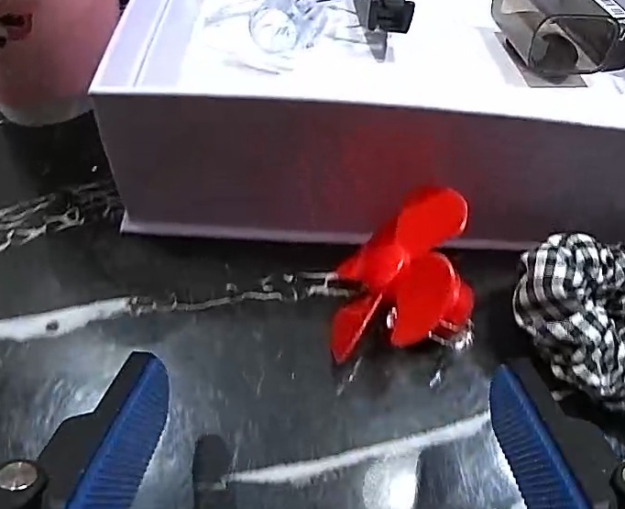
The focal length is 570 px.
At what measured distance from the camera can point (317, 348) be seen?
160 mm

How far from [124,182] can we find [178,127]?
0.031 meters

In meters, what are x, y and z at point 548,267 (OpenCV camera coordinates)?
(0.063, 0.004, 0.142)

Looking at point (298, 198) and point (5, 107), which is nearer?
point (298, 198)

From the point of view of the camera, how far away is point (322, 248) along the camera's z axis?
0.178 metres

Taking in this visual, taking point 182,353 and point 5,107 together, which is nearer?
point 182,353

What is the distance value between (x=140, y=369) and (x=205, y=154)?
64mm

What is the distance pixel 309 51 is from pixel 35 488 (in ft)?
0.654

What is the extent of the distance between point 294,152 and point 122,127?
0.047 meters

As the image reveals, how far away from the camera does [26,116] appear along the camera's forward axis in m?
0.197

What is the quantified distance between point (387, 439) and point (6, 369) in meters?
0.112

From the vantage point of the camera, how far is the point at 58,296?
0.537 feet

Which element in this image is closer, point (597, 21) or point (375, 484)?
point (375, 484)

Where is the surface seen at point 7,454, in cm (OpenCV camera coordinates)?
(-8.6, 5.8, 13.5)

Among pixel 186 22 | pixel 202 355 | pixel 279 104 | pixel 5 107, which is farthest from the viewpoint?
pixel 186 22

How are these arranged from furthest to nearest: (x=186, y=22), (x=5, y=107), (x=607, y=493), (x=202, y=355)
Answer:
(x=186, y=22)
(x=5, y=107)
(x=202, y=355)
(x=607, y=493)

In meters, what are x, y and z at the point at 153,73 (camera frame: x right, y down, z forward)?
(-0.054, -0.061, 0.179)

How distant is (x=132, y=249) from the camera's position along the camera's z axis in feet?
0.573

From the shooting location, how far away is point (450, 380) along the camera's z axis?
0.156m

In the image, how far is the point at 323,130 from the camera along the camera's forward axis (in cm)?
13.9

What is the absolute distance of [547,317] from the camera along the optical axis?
14.4 centimetres

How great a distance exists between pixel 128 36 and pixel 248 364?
10.2 cm

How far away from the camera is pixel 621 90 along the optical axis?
8.99 inches
